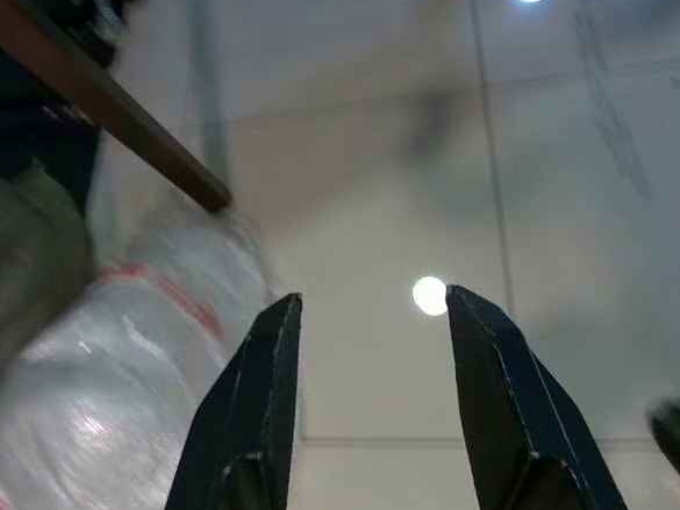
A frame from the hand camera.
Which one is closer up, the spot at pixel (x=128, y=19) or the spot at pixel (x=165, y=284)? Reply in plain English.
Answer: The closer one is the spot at pixel (x=165, y=284).
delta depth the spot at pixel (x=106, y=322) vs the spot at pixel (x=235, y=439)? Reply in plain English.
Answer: About 17 inches further away.
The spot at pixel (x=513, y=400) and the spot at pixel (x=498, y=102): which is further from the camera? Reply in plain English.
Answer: I'd go with the spot at pixel (x=498, y=102).
